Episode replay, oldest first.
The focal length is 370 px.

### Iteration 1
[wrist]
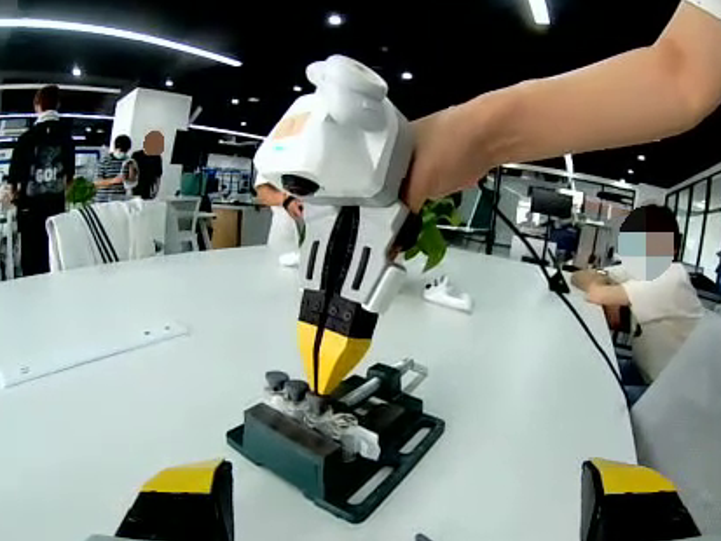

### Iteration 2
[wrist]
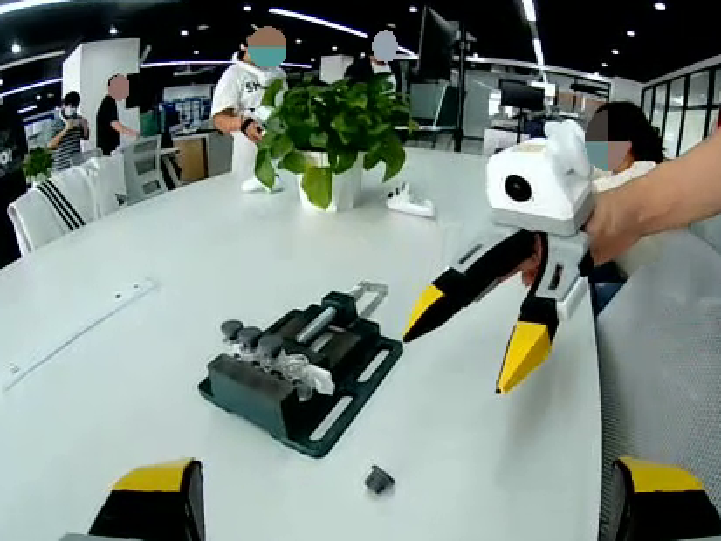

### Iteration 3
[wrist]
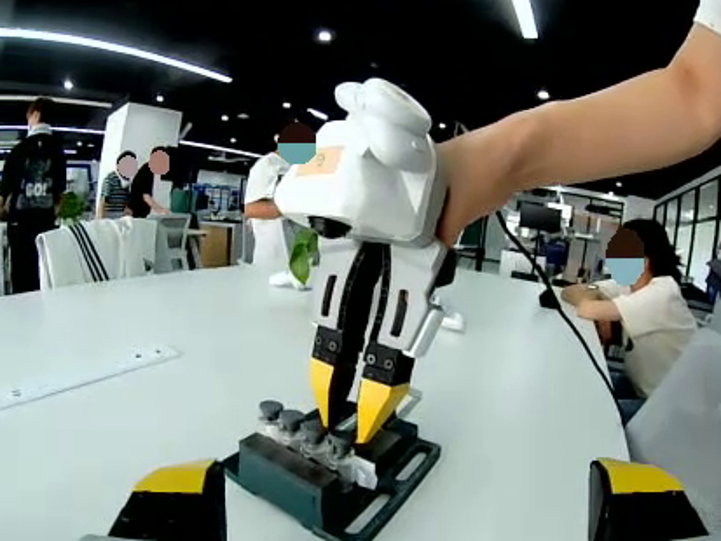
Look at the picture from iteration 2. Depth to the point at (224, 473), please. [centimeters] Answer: 22.4
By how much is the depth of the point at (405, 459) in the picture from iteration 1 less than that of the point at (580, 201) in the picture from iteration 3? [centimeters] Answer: 459.2
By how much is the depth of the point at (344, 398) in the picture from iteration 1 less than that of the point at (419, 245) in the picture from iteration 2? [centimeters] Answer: 31.9
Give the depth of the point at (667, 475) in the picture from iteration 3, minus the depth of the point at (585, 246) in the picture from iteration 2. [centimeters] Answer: -17.5
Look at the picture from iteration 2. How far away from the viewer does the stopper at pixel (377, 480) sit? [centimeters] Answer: 21.1
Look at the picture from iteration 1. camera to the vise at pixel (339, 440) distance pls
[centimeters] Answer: 23.3
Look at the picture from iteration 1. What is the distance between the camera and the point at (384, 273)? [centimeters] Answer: 22.6
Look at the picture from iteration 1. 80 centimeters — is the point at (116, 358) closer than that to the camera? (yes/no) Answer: yes
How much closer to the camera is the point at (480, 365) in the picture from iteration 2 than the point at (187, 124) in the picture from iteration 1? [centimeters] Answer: 486.1
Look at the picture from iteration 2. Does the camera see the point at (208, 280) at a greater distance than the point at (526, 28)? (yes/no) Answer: no
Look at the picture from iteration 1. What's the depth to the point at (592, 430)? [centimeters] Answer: 31.4
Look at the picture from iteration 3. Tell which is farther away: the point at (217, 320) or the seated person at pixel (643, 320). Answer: seated person at pixel (643, 320)
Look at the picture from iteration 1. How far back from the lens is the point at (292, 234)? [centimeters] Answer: 158.8
